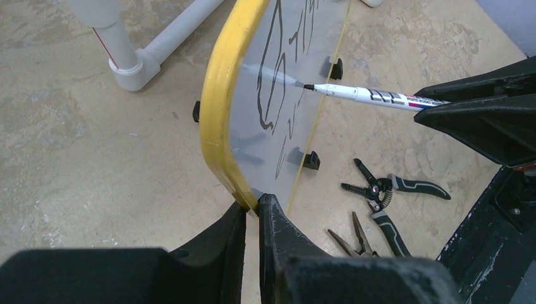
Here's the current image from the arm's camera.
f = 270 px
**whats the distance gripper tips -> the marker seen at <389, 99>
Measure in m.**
about 0.109 metres

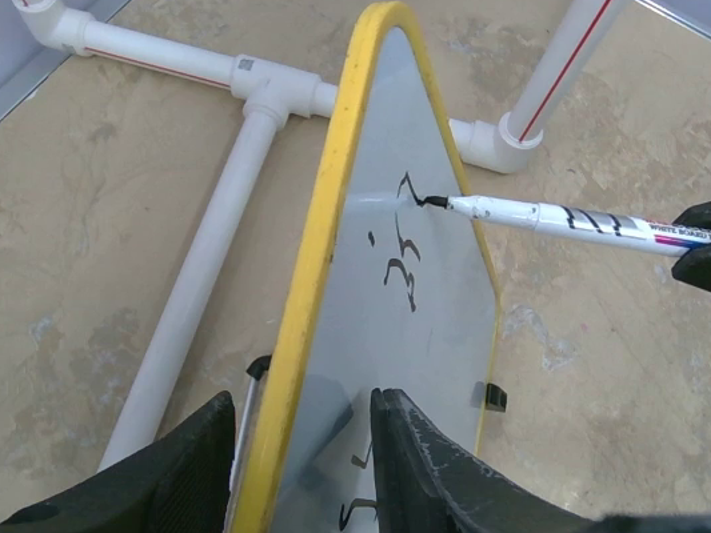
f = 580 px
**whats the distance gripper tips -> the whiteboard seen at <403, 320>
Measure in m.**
about 0.040 metres

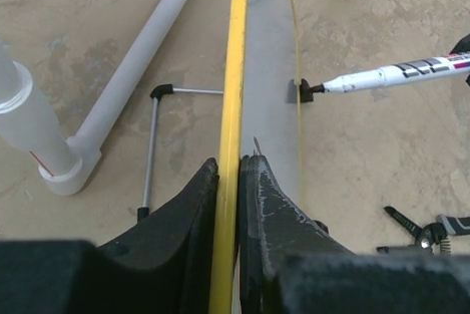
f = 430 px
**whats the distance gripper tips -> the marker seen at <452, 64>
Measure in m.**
about 0.119 metres

